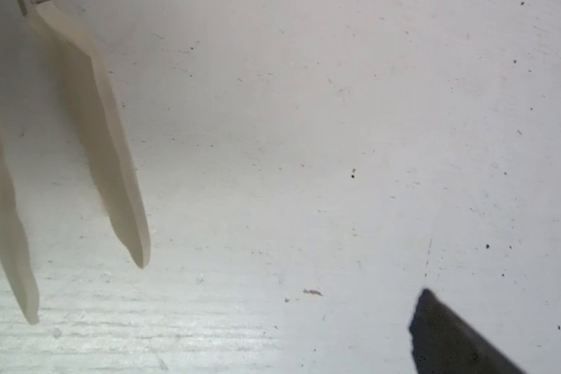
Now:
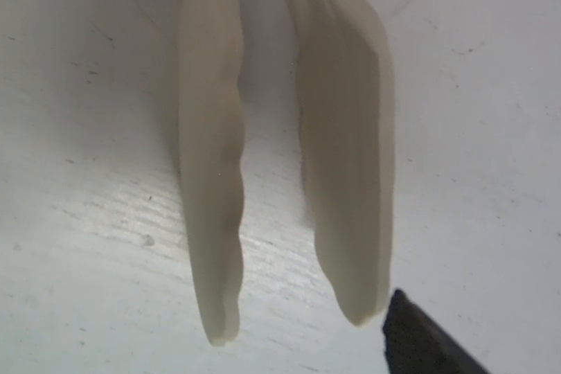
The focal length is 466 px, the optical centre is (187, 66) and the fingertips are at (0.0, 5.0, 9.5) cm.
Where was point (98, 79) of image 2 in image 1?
out of view
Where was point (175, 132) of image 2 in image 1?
out of view
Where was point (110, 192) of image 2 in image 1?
out of view
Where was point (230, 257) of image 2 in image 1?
[14, 235]
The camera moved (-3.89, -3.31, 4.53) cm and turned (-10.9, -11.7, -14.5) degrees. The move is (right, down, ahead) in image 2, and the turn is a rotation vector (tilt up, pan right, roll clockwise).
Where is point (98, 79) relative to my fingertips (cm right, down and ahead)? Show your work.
In image 1: out of view, so can't triangulate
Depth by eye ≈ 13.1 cm
Right of the camera = (x − centre x) × depth ÷ focal length = (98 − 187) × 13.1 ÷ 466 = -2.5 cm
Down from the camera = (y − centre y) × depth ÷ focal length = (79 − 66) × 13.1 ÷ 466 = 0.4 cm
Offset = (right, down, depth) − fingertips = (-2.5, 0.4, 13.1) − (0.0, 5.0, 9.5) = (-2.5, -4.6, 3.6) cm
Between the fingers? no
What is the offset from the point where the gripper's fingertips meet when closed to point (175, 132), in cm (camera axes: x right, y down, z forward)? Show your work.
In image 1: out of view, so can't triangulate
Depth by eye ≈ 13.6 cm
Right of the camera = (x − centre x) × depth ÷ focal length = (175 − 187) × 13.6 ÷ 466 = -0.4 cm
Down from the camera = (y − centre y) × depth ÷ focal length = (132 − 66) × 13.6 ÷ 466 = 1.9 cm
Offset = (right, down, depth) − fingertips = (-0.4, 1.9, 13.6) − (0.0, 5.0, 9.5) = (-0.4, -3.1, 4.1) cm
Between the fingers? no
